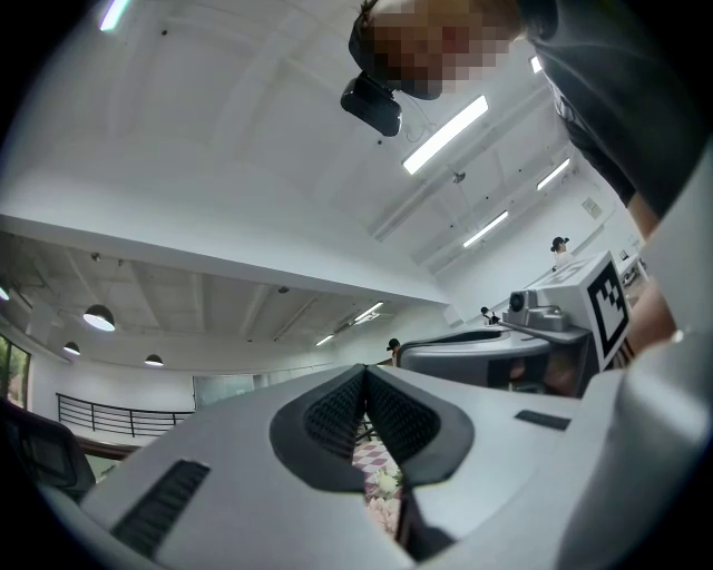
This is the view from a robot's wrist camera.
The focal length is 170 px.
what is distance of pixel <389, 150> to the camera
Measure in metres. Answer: 2.339
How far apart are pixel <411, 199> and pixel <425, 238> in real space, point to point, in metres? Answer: 1.325
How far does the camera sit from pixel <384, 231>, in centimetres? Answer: 353.2
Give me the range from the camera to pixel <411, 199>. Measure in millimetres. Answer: 3050
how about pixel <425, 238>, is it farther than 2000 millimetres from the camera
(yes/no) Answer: yes
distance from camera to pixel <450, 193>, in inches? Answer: 120.3
